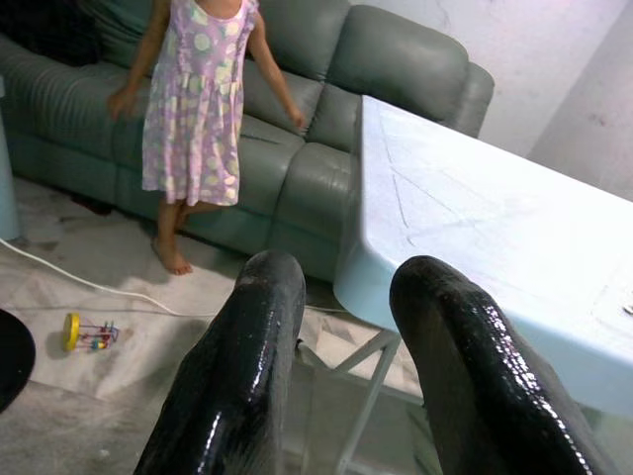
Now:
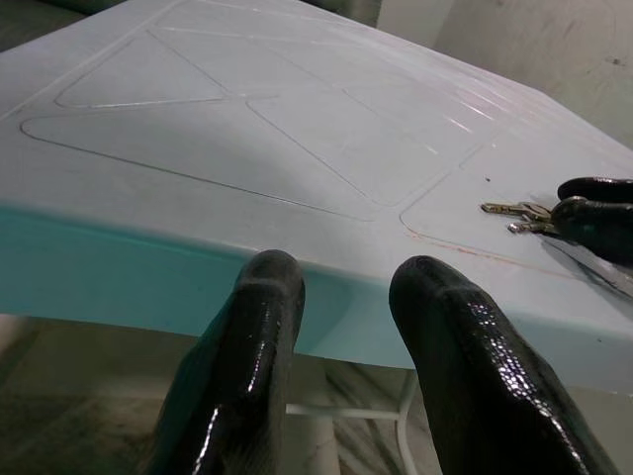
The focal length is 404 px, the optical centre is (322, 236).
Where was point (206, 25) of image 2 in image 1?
[410, 158]
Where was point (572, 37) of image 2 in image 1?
out of view
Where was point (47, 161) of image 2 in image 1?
hidden
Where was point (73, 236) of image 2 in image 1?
hidden
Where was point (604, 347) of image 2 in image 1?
out of view
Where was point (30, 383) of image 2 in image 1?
hidden
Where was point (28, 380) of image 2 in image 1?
hidden
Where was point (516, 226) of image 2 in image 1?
out of view
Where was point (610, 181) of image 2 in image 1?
out of view
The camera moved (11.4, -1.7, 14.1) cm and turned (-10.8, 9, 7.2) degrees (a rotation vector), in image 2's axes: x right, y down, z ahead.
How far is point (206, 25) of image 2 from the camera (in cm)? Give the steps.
In image 1: (410, 158)
Lens distortion: small
With the camera's turn undone = (410, 158) rotated by (10.8, -9, -7.2) degrees = (333, 71)
Shift in x = 333 - 206 = 127 px
Pixels from centre = 333 - 322 = 11 px
Depth = (focal length * move right - pixels from centre * move ahead) / shift = (404 * 11.4 - 11 * 14.1) / 127 = (4605.6 - 155.1) / 127 = 4450.5 / 127 = 35.0 cm
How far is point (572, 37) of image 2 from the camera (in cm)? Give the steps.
In image 1: out of view, so can't triangulate
Depth ~ 107.2 cm
